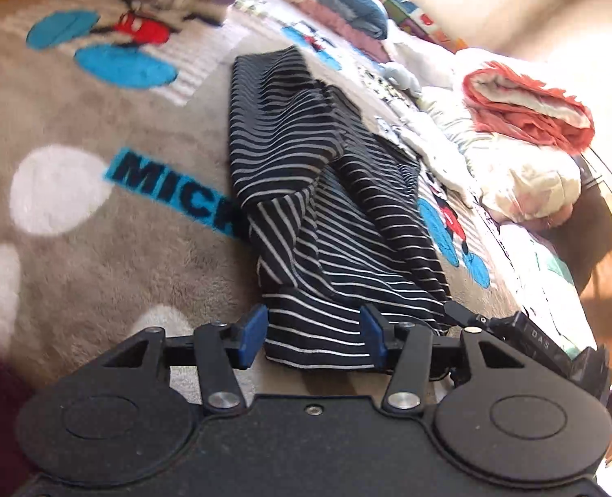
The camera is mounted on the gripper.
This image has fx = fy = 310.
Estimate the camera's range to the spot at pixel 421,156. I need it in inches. 24.0 inches.
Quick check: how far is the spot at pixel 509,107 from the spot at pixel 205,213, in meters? 1.054 meters.
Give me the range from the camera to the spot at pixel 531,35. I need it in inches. 46.9 inches.
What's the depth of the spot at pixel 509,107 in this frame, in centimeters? 77.7 centimeters.
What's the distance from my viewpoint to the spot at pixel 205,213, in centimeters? 20.4 centimeters.
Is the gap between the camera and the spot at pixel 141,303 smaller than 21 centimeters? Yes.
